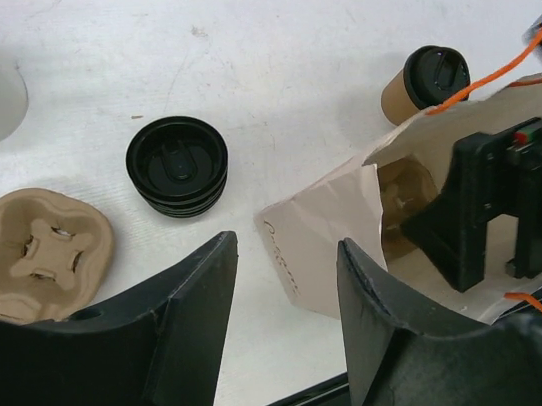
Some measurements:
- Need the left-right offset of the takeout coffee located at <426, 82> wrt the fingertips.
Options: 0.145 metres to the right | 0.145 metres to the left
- 0.145 metres to the right
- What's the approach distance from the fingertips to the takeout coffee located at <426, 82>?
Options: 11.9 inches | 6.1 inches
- 11.9 inches
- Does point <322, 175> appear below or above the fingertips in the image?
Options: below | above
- above
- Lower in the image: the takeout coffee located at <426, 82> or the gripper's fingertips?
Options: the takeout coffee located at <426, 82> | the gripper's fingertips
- the gripper's fingertips
